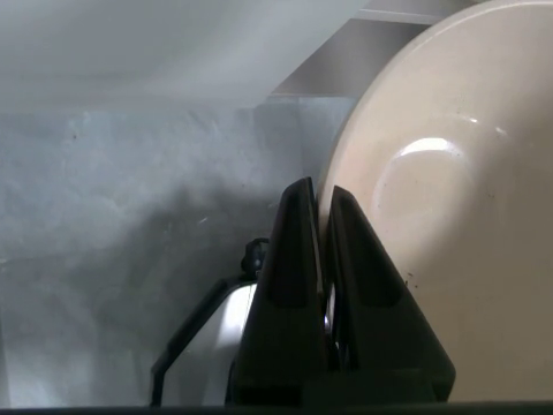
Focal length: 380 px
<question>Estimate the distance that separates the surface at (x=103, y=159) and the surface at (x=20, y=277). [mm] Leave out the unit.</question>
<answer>239</answer>
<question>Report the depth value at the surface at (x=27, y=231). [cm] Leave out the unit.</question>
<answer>63.6</answer>
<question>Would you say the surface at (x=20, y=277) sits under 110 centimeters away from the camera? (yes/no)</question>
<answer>yes</answer>
